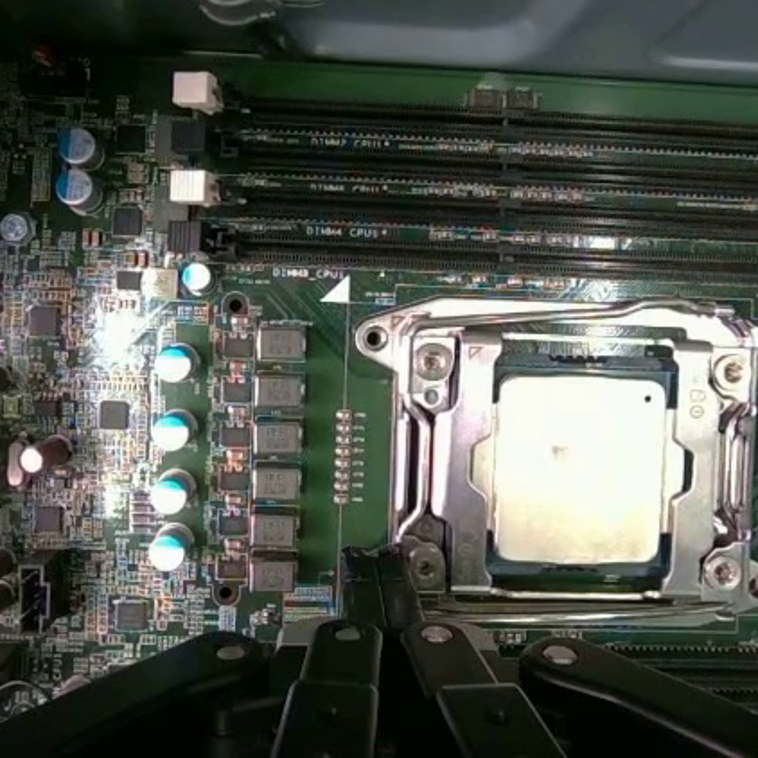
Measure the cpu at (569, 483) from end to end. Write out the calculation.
Physical span ≈ 4.4 cm
Edges: (569, 374), (569, 564)
Apparent span = 564 - 374 = 190 px
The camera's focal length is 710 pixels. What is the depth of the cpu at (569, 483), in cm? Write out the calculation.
Depth = focal length · physical span / apparent span = 710 · 4.4 / 190 = 16.4 cm
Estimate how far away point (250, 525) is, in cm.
16.2
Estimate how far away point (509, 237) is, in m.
0.17
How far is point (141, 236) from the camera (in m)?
0.17
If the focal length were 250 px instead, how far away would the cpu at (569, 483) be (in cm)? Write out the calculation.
Depth = focal length · physical span / apparent span = 250 · 4.4 / 190 = 5.8 cm
